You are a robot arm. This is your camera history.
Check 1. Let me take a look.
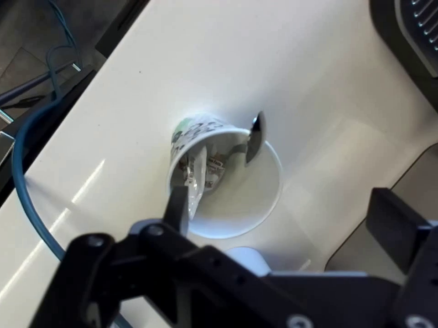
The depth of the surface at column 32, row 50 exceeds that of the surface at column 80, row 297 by 974 mm.
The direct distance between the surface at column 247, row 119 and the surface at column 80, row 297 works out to 290 mm.
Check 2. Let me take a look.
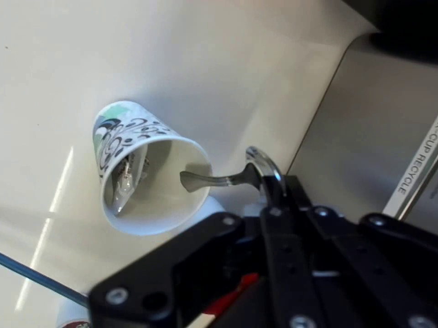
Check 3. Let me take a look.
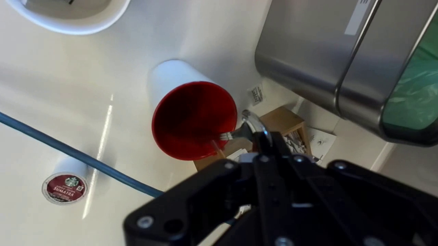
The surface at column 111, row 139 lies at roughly 349 mm from the camera.
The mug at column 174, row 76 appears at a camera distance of 265 mm.
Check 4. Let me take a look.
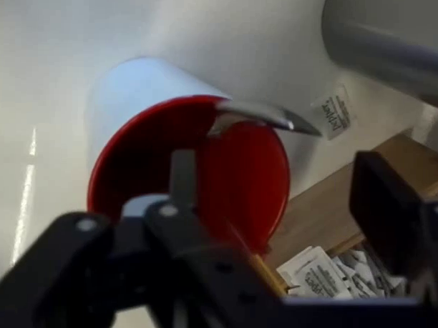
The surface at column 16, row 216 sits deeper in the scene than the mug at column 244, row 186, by 66 mm.
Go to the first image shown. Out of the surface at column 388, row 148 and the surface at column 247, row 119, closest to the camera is the surface at column 247, row 119.
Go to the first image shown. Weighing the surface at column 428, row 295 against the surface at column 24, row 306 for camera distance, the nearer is the surface at column 428, row 295.
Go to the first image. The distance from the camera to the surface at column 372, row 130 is 394 mm.
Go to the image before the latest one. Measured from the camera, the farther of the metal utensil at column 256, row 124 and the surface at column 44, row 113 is the surface at column 44, row 113.
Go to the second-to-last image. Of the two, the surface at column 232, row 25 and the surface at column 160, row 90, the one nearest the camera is the surface at column 160, row 90.
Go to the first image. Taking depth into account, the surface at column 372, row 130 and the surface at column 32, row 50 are 1066 mm apart.
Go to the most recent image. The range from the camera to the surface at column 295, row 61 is 339 mm.
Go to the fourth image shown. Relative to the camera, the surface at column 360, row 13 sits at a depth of 290 mm.
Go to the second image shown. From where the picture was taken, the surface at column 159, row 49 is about 325 mm away.
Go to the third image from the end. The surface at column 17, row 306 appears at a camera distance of 386 mm.
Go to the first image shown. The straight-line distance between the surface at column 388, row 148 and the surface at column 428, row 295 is 369 mm.
